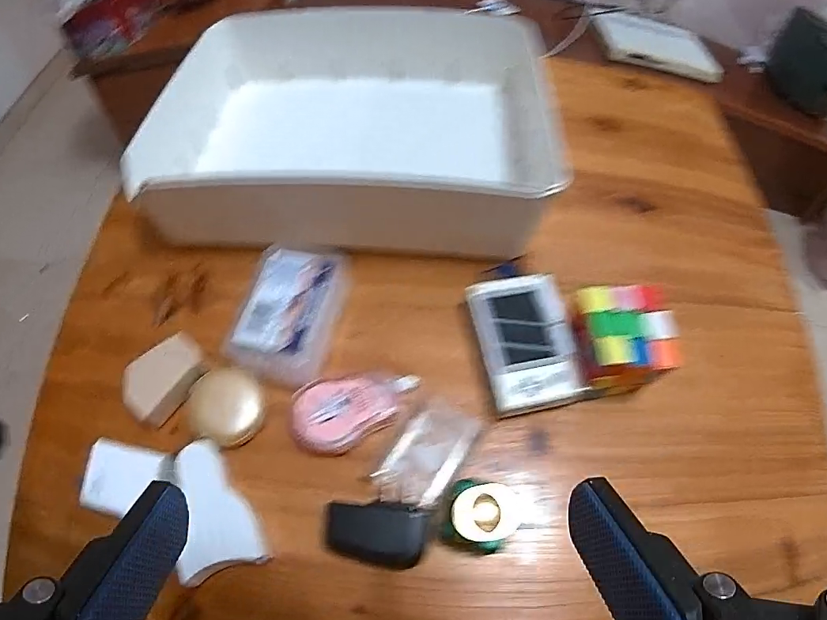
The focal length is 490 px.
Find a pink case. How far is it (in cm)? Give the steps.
Pixel: (345, 413)
Endpoints: (290, 421), (401, 409)
Size in the image = sqrt((401 - 290)**2 + (421 - 409)**2) = 112 px
True size ~ 6.7 cm
Depth = focal length * true size / size in the image = 490 * 6.7 / 112 = 29.3 cm
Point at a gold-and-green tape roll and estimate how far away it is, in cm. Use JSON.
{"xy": [480, 514], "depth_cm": 24.7}
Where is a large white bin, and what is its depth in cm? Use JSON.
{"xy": [341, 192], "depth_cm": 29.1}
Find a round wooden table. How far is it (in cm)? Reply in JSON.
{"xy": [742, 507], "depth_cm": 25.9}
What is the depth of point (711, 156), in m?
0.401
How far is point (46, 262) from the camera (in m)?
1.215
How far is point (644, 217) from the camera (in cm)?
36.5
